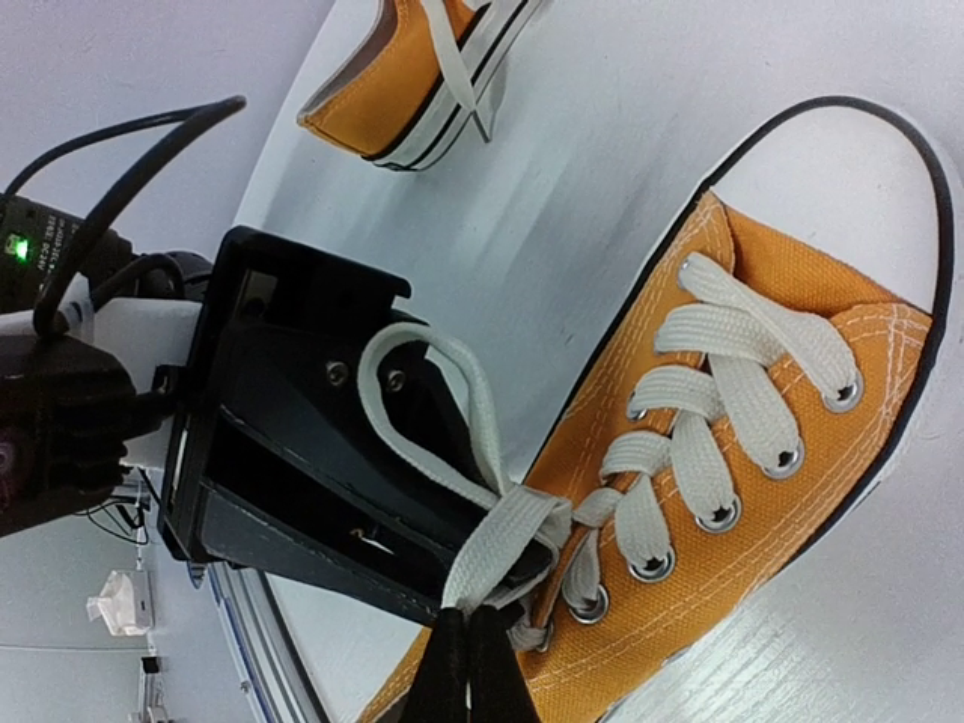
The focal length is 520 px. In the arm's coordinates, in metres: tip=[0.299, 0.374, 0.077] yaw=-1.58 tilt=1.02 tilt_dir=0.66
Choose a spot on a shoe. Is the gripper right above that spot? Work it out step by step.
Shoe: pixel (771, 375)
Spot straight below the gripper: (655, 572)
Error right in the image ≈ 0.052 m
Error up in the image ≈ 0.044 m
Image right, in the arm's axes = (cos(yaw), sin(yaw)) = (cos(-1.58), sin(-1.58)) = (-0.009, -1.000)
Image up, in the arm's axes = (-sin(yaw), cos(yaw)) = (1.000, -0.009)
Move = error right × image right + error up × image up = 0.052 × (-0.009, -1.000) + 0.044 × (1.000, -0.009) = (0.044, -0.052) m
Target = tip + move = (0.299, 0.374) + (0.044, -0.052) = (0.343, 0.322) m
Distance to move = √(0.044² + (-0.052)²) = 0.068 m
Lined up (within 0.02 m)? 0.068 ≥ 0.02, so no
